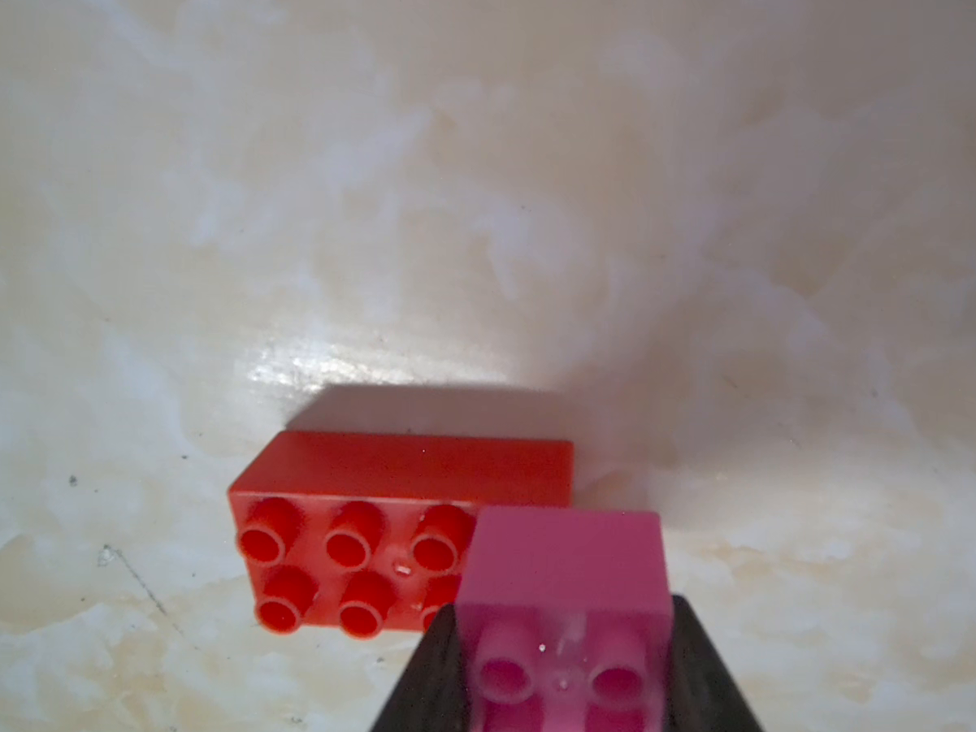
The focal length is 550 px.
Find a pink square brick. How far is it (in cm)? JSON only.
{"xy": [566, 595], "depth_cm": 8.0}
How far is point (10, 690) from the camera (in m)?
0.158
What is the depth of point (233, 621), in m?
0.142
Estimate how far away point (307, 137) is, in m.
0.098
